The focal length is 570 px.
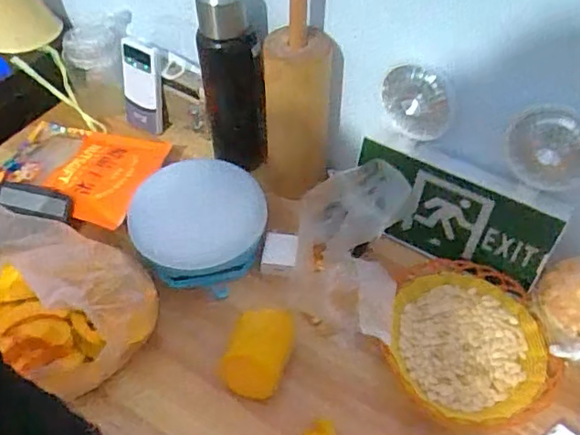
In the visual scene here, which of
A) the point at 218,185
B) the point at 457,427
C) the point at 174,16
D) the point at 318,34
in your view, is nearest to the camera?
the point at 457,427

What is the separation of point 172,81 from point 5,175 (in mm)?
289

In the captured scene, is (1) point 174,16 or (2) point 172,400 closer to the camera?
(2) point 172,400

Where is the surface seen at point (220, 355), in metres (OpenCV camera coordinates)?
(-0.083, 0.166, 0.681)

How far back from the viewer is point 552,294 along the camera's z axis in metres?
0.621

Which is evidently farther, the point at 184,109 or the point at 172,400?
the point at 184,109

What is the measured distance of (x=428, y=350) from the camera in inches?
26.28

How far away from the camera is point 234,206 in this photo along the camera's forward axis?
2.517 feet

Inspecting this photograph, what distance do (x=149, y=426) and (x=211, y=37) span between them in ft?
1.553

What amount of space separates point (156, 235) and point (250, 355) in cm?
20.8

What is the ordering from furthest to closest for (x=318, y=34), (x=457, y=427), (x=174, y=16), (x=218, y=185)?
(x=174, y=16) → (x=218, y=185) → (x=318, y=34) → (x=457, y=427)

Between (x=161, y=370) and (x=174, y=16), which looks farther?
(x=174, y=16)

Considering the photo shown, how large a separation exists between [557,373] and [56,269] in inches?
22.54

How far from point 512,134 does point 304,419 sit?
0.397m

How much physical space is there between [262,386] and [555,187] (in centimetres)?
40.4

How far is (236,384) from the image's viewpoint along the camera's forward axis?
0.661 metres

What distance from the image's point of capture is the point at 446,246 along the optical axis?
0.750 meters

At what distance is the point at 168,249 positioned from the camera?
0.737 metres

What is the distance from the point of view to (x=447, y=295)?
713 mm

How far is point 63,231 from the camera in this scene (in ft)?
2.242

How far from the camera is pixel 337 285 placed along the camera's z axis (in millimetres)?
586

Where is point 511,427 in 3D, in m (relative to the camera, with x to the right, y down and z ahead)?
(0.244, 0.231, 0.621)

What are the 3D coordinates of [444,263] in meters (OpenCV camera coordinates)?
(0.203, 0.061, 0.743)
